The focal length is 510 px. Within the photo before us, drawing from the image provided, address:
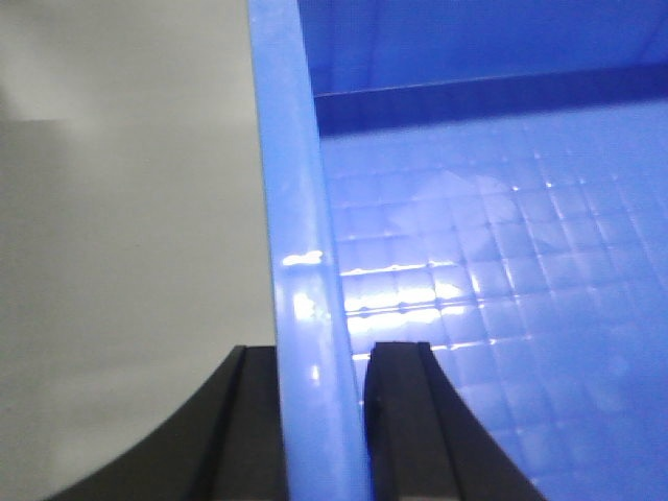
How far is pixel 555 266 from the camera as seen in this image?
0.284 m

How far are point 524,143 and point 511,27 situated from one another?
0.072 m

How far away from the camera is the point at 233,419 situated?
88 millimetres

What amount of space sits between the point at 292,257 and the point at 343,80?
234 millimetres

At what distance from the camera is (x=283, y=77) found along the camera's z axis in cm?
15.7

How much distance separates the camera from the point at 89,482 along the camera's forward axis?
6.8 cm

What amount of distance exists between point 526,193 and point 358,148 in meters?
0.103

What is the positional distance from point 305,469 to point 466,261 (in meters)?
0.216

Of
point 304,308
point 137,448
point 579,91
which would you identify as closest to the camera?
point 137,448

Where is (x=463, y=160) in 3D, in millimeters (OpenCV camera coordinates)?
(86, -41, 316)

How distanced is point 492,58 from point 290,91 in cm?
22.1

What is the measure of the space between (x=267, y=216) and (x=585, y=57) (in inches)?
11.87

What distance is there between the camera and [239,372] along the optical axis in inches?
3.98

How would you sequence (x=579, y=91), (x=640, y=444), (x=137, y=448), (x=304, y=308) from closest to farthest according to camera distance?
(x=137, y=448), (x=304, y=308), (x=640, y=444), (x=579, y=91)

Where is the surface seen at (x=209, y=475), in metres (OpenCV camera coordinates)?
(-0.016, 0.035, 0.073)

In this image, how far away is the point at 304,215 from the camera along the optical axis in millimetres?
127

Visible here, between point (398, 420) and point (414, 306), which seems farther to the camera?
point (414, 306)

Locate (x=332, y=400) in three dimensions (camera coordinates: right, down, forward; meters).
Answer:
(0.002, 0.033, 0.099)

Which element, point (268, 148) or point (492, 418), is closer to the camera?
point (268, 148)

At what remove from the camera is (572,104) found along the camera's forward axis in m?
0.335

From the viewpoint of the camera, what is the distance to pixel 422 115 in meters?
0.327

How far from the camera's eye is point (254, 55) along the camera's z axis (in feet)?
0.516
